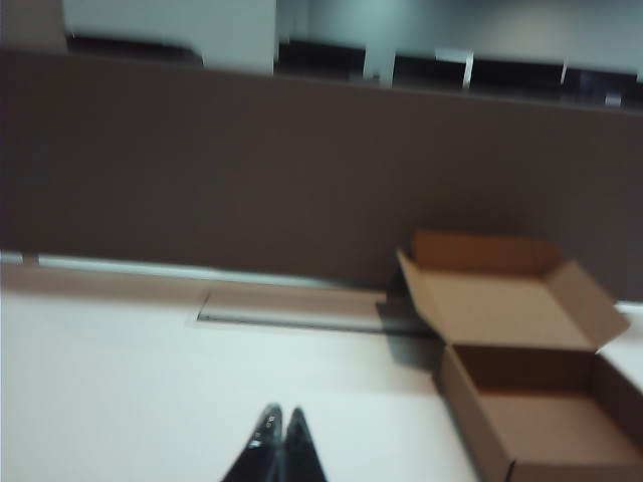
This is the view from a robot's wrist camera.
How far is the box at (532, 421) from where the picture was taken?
Approximately 53.8cm.
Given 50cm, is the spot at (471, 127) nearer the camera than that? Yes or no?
No.
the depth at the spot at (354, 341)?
Approximately 65.8cm.
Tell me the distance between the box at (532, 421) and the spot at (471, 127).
Approximately 42.0cm.
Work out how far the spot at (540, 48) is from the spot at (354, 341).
Approximately 410.2cm.
